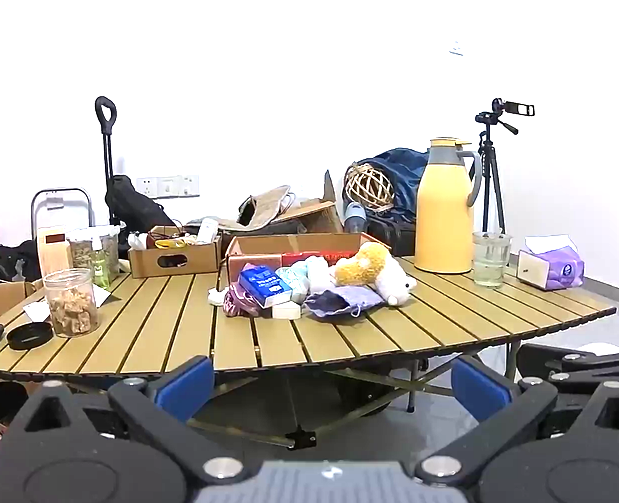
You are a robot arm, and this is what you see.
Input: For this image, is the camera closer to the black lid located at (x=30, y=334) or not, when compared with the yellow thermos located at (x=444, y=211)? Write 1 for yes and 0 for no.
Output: 1
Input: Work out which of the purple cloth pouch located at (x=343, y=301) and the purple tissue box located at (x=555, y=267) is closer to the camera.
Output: purple cloth pouch
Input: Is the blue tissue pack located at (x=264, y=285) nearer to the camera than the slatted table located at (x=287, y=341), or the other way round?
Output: slatted table
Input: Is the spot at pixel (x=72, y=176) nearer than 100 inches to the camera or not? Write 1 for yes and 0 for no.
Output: 1
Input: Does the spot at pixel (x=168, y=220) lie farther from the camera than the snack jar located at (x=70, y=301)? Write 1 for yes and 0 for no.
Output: 1
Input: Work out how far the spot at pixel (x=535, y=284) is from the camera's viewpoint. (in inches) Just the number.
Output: 26.7
